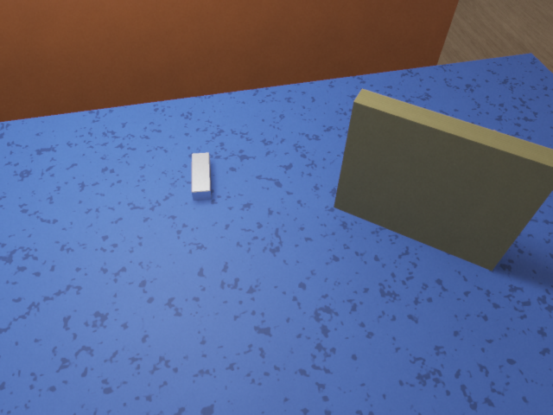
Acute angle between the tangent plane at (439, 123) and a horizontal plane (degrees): 0
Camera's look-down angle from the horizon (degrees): 51
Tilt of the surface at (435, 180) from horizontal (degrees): 90
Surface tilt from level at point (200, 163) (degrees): 0
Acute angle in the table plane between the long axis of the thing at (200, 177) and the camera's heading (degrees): 8
